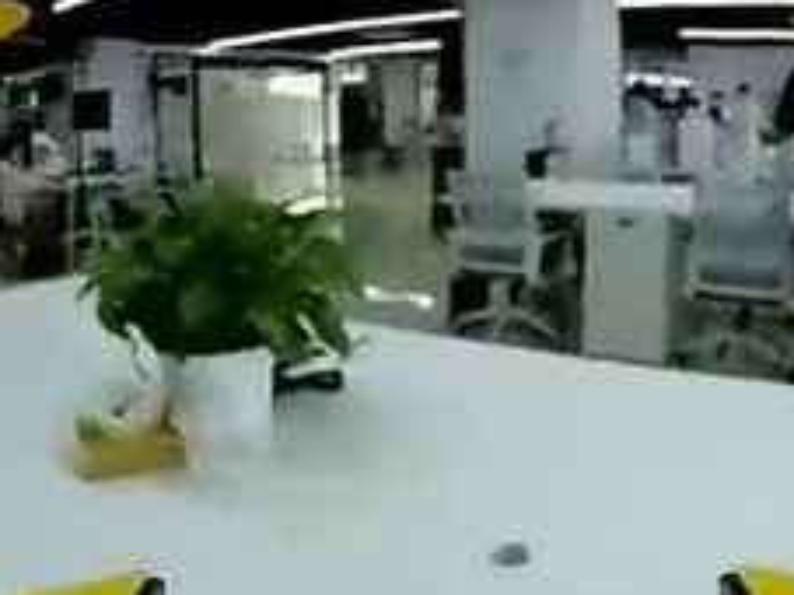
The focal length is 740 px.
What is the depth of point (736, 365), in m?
3.399
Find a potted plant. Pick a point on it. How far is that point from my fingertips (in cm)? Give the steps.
Where the fingertips would meet: pixel (505, 561), depth ≈ 12.8 cm
Potted plant: pixel (232, 281), depth ≈ 86.8 cm
Forward = object depth - fingertip depth = 86.8 - 12.8 = 74.0 cm
Right of the fingertips ≈ -26.7 cm
Down from the fingertips ≈ -2.9 cm
Straight-line distance = √(forward² + right² + down²) = √(74.0² + (-26.7)² + (-2.9)²) = 78.7 cm
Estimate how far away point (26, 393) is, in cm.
107.6
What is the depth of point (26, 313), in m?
1.579
